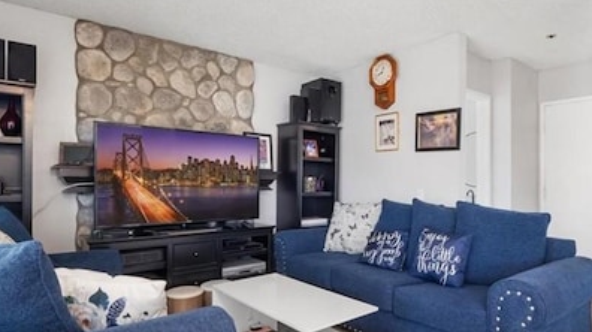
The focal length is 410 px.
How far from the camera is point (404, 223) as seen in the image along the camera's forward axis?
3094mm

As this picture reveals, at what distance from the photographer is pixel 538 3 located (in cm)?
271

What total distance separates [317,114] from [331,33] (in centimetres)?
106

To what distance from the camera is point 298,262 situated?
3.30m

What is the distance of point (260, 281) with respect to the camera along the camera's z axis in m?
2.63

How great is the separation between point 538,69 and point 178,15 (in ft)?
12.0

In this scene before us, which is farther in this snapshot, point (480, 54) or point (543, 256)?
point (480, 54)

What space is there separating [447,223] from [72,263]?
242cm

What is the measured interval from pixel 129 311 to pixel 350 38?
294 centimetres

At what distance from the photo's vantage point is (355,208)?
357cm

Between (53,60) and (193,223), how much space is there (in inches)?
65.2

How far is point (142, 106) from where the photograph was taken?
3.67 metres

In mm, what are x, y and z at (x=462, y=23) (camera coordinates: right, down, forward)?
(1321, -1120, 3130)

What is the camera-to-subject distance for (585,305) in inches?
84.8

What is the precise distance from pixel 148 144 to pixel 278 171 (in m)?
1.46

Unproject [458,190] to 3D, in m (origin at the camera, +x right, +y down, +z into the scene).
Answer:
(1.39, 0.21, 3.34)

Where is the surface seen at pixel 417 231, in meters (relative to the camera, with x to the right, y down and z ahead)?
(0.91, 0.49, 2.92)

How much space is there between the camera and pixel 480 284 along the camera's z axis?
2423 millimetres

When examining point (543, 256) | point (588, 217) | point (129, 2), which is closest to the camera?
point (543, 256)

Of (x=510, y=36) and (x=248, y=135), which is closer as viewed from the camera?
(x=510, y=36)

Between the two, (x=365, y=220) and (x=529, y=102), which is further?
(x=529, y=102)

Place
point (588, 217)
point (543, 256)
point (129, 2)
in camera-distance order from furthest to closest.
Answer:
1. point (588, 217)
2. point (129, 2)
3. point (543, 256)

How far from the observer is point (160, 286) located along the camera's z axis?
1351 millimetres
